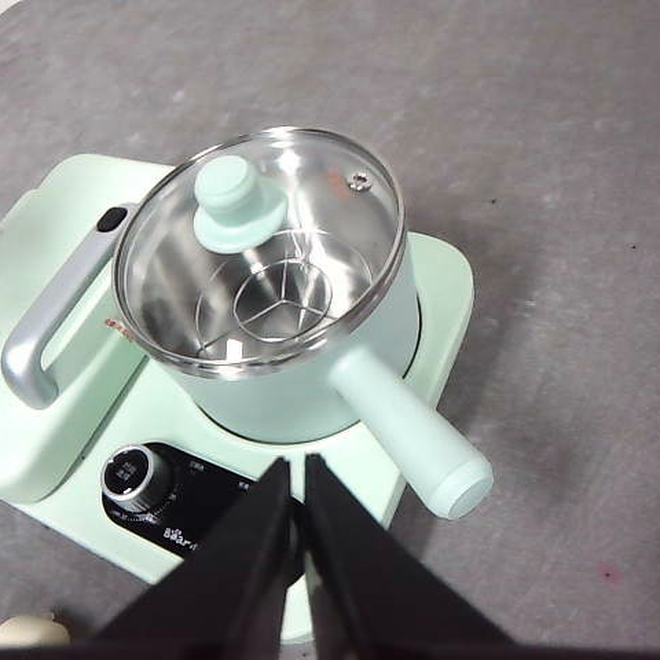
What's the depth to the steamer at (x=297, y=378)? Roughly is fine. 29 cm.
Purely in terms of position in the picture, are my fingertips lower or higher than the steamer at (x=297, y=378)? Lower.
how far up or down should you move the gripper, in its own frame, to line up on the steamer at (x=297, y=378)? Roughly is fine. Down: 5 cm.
